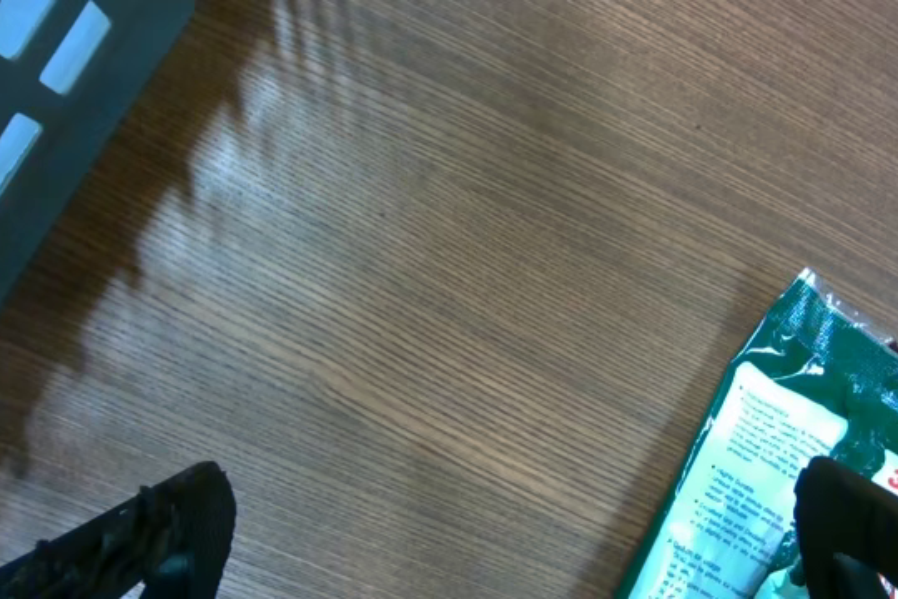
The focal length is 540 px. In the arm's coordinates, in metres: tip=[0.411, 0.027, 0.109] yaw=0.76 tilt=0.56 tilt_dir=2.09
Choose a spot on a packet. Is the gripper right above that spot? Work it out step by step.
Packet: pixel (830, 391)
Spot straight below the gripper: (468, 411)
Error right in the picture ≈ 0.153 m
Error up in the picture ≈ 0.008 m
Picture right, in the arm's axes = (cos(yaw), sin(yaw)) = (cos(0.76), sin(0.76)) = (0.725, 0.689)
Picture up, in the arm's axes = (-sin(yaw), cos(yaw)) = (-0.689, 0.725)
Move = error right × picture right + error up × picture up = 0.153 × (0.725, 0.689) + 0.008 × (-0.689, 0.725) = (0.105, 0.111) m
Target = tip + move = (0.411, 0.027) + (0.105, 0.111) = (0.516, 0.138) m
Length of the move = √(0.105² + 0.111²) = 0.153 m
Lined up (within 0.02 m)? 0.153 ≥ 0.02, so no
